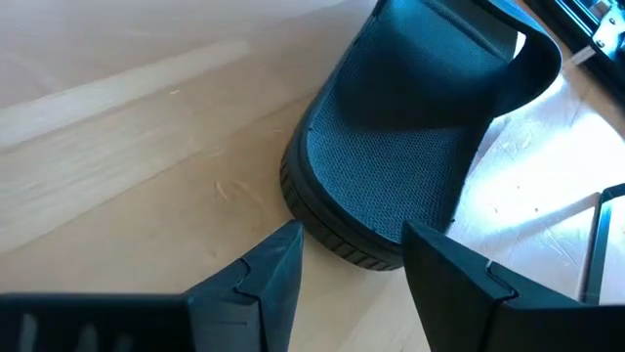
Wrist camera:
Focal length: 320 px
Prompt: 6 cm: is the slide sandal near 400,176 farther than that from the camera? (yes/no)
Response: yes

Prompt: Of the two, the spot at 419,99 and the spot at 405,185, which one is farther back?
Response: the spot at 419,99

Prompt: The spot at 490,27: more than 48 cm from the lens or not? (yes/no)
Response: no

Prompt: Tell me: the spot at 152,46 or the spot at 245,248, which is nearer the camera?
Response: the spot at 245,248

Prompt: how far the slide sandal near 400,176 from the spot at 419,99
Measure in cm. Round it.
Response: 5 cm

Prompt: Checking: how far is the spot at 125,15 from my camera right now? Measure in cm. Round it.
Response: 14 cm

Prompt: Could you estimate how far the spot at 441,306 is from the camera? Measure in cm. Round it.
Response: 7 cm

Prompt: How far is the spot at 405,185 from the spot at 490,27? Measure in cm. Round it.
Response: 14 cm

